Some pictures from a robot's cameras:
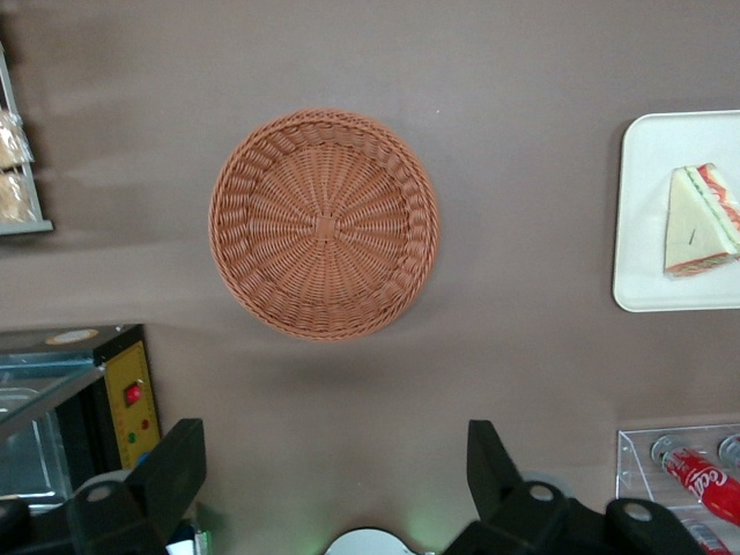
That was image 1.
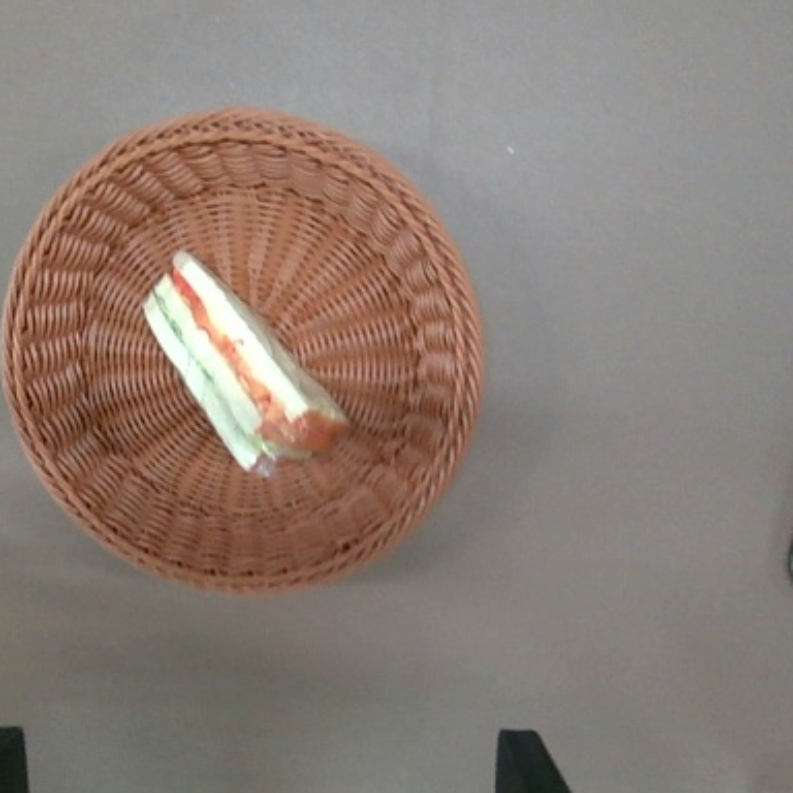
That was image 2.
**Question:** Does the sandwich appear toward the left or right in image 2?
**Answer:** left

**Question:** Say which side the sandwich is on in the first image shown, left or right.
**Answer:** right

